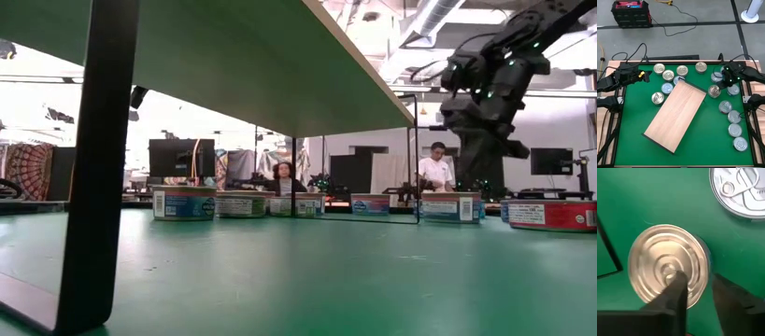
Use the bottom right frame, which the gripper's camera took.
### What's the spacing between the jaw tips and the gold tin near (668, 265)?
approximately 0.031 m

